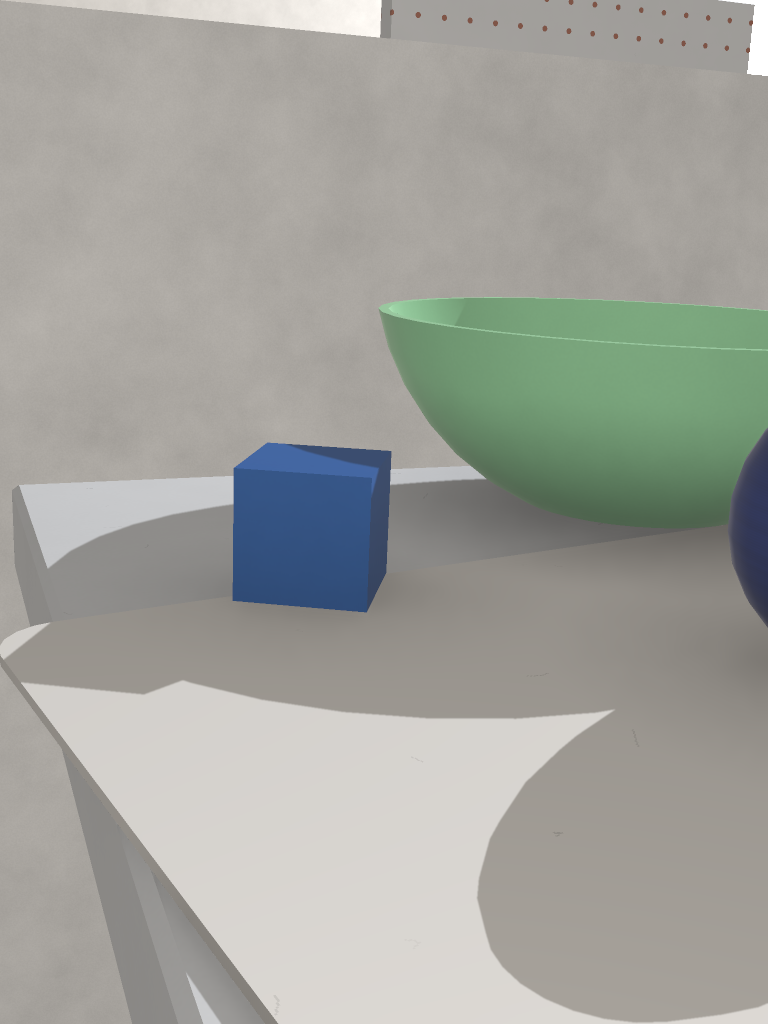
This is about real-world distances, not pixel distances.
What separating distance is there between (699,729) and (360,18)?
11.128 ft

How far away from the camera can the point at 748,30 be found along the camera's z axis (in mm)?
1418

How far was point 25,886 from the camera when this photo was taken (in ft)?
2.073

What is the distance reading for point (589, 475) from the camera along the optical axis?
0.299 metres

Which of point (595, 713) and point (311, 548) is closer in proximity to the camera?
point (595, 713)

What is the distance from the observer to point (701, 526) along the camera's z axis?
324mm

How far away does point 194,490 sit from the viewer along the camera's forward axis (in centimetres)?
35.3

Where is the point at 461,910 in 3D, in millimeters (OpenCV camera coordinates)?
(9, 48, 141)

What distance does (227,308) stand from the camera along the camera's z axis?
59.4cm

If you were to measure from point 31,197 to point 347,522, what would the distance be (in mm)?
376

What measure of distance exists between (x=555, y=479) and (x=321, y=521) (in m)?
0.087

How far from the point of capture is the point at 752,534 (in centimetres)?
21.0

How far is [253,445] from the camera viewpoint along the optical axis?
0.617 m

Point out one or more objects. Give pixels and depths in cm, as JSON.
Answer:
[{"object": "cube", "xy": [311, 526], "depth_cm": 24.3}]

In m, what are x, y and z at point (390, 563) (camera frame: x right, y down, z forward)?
(0.002, 0.013, 0.288)

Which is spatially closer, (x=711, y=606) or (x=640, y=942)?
(x=640, y=942)

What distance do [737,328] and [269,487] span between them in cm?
22.5

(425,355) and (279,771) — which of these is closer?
(279,771)
